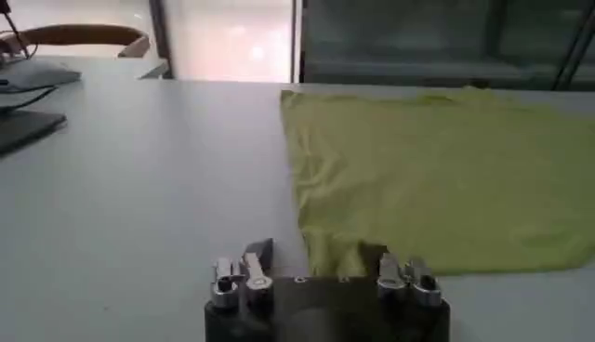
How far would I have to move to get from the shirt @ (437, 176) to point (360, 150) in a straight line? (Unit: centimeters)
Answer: ~9.2 cm
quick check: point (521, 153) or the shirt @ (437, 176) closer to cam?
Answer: It's the shirt @ (437, 176).
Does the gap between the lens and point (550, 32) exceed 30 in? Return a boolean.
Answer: true
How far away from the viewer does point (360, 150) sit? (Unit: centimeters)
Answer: Roughly 37.2 cm.
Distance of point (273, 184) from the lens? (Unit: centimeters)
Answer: 30.2 cm or so.
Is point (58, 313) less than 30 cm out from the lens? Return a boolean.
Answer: true
